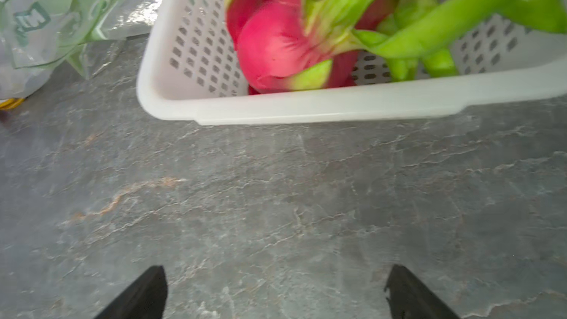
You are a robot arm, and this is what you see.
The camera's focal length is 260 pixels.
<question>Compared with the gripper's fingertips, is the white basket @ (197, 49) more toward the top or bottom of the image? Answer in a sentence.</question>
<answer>The white basket @ (197, 49) is nearer the top of the image than the gripper's fingertips.</answer>
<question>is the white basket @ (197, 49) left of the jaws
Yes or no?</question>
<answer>Yes.</answer>
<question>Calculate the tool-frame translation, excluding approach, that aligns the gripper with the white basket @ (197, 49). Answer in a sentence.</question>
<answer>It's 0.071 m to the left and 0.051 m up in the gripper's frame.</answer>
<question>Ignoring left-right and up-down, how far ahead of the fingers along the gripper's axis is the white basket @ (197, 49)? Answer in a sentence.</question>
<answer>To be level with the white basket @ (197, 49), the gripper must still advance 0.175 m.</answer>
